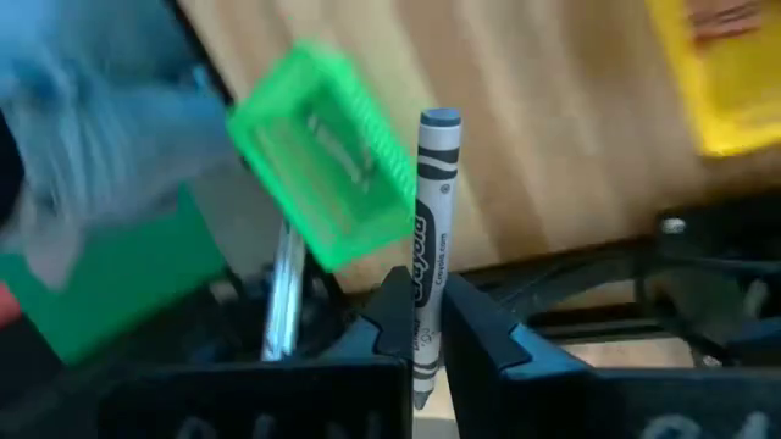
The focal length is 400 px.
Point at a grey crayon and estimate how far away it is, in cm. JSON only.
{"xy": [435, 232], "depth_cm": 8.6}
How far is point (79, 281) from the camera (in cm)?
147.5
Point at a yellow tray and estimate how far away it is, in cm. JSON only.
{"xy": [720, 73], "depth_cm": 21.5}
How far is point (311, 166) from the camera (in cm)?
36.3
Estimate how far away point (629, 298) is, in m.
0.291
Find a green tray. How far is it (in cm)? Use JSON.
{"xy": [325, 154], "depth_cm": 35.9}
